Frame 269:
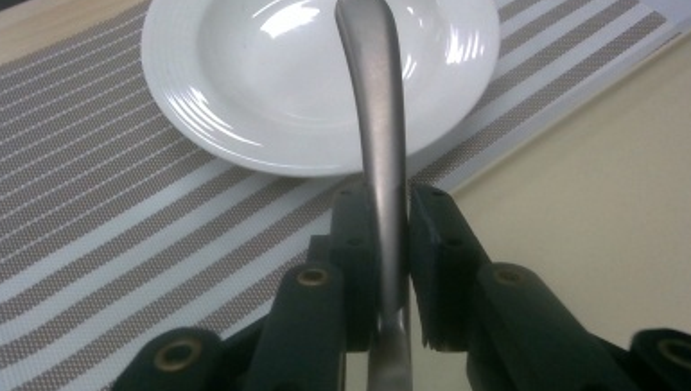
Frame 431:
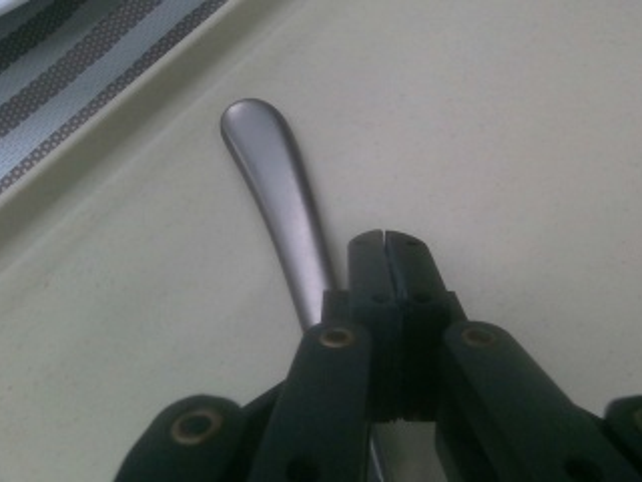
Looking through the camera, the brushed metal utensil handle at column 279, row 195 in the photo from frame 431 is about 12.2 centimeters away.
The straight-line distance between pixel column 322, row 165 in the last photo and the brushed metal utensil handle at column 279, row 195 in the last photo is 1.6 centimeters.
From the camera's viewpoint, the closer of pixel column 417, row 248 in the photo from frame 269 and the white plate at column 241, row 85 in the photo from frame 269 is pixel column 417, row 248 in the photo from frame 269.
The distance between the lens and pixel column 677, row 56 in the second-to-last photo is 25.0 centimeters.
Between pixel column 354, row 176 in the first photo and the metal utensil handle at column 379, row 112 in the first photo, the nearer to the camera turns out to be the metal utensil handle at column 379, row 112 in the first photo.
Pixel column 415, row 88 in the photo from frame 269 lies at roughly 22.8 centimeters from the camera.
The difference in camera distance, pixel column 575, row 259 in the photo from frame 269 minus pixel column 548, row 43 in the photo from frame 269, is -5.9 centimeters.
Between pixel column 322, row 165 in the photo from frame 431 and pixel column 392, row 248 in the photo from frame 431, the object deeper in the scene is pixel column 322, row 165 in the photo from frame 431.
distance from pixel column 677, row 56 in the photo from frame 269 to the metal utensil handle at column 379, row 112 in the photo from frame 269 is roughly 26.9 centimeters
